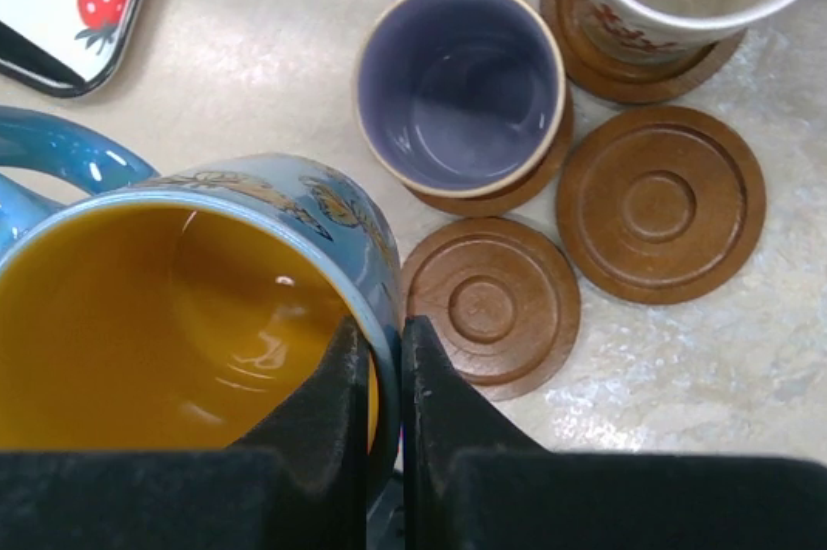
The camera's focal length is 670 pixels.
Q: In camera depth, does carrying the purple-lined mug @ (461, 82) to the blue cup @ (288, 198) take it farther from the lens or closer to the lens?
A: Closer.
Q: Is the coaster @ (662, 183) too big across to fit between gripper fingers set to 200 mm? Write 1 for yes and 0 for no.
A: 0
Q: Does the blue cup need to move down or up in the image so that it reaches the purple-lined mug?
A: Up.
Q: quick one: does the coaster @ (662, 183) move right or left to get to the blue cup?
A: Left.
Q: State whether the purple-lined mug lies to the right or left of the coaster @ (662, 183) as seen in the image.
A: Left.
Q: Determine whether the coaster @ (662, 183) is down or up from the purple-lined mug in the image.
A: Down.
